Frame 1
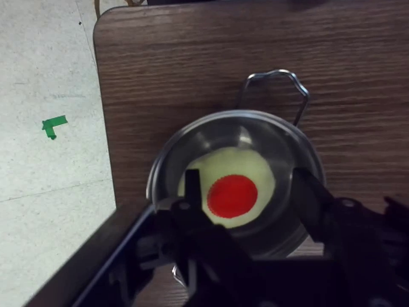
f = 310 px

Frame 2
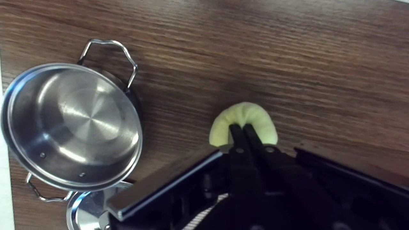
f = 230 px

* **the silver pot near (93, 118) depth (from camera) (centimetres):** 18
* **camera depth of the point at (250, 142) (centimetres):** 13
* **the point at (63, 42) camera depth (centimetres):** 17
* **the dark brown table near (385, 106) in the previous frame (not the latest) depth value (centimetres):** 19
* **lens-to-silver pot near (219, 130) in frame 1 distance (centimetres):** 18
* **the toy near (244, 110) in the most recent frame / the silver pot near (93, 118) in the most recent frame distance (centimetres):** 12
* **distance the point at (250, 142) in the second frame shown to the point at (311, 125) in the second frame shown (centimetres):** 8
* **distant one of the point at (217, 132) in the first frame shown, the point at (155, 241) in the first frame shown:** point at (217, 132) in the first frame shown
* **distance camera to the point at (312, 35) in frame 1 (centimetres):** 17
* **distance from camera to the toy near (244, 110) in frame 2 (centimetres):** 16
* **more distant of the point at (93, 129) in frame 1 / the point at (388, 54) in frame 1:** point at (93, 129) in frame 1
